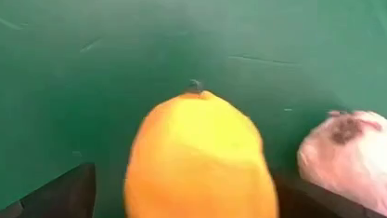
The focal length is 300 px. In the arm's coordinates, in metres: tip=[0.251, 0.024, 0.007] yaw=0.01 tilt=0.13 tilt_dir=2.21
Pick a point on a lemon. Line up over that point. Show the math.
Lemon: at (200, 193)
Spot straight below the gripper: (184, 176)
Offset right in the picture: about 0.004 m
Offset up in the picture: about 0.008 m (measured in the arm's xy plane; from this camera angle, the point appears below the landing spot)
Picture right, in the arm's axes = (cos(yaw), sin(yaw)) = (cos(0.01), sin(0.01)) = (1.000, 0.010)
Picture up, in the arm's axes = (-sin(yaw), cos(yaw)) = (-0.010, 1.000)
Move = offset right * picture right + offset up * picture up = 0.004 * (1.000, 0.010) + 0.008 * (-0.010, 1.000) = (0.004, 0.008) m
Goal = tip + move = (0.251, 0.024) + (0.004, 0.008) = (0.255, 0.032) m
Length of the move = sqrt(0.004^2 + 0.008^2) = 0.009 m
Lined up before the move (within 0.02 m)? 0.009 < 0.02, so yes
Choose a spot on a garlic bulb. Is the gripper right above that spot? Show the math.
Garlic bulb: at (372, 165)
Spot straight below the gripper: (184, 176)
Offset right in the picture: about 0.054 m
Offset up in the picture: about 0.012 m
Picture right, in the arm's axes = (cos(yaw), sin(yaw)) = (cos(0.01), sin(0.01)) = (1.000, 0.010)
Picture up, in the arm's axes = (-sin(yaw), cos(yaw)) = (-0.010, 1.000)
Move = offset right * picture right + offset up * picture up = 0.054 * (1.000, 0.010) + 0.012 * (-0.010, 1.000) = (0.054, 0.013) m
Goal = tip + move = (0.251, 0.024) + (0.054, 0.013) = (0.305, 0.037) m
Length of the move = sqrt(0.054^2 + 0.013^2) = 0.056 m
Lined up (within 0.02 m)? 0.056 >= 0.02, so no
